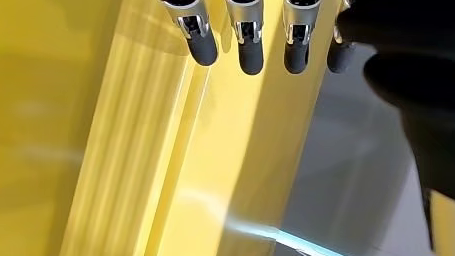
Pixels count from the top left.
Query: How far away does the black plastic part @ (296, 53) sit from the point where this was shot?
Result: Depth: 164 millimetres.
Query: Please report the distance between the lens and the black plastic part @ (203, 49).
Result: It's roughly 147 millimetres from the lens.
